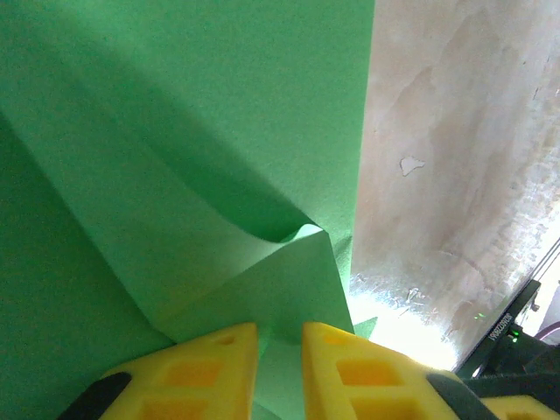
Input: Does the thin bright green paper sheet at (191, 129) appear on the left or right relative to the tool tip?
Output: Left.
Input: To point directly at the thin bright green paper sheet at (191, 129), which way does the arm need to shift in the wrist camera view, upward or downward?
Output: Up.
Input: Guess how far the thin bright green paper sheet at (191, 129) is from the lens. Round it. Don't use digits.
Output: Six centimetres.
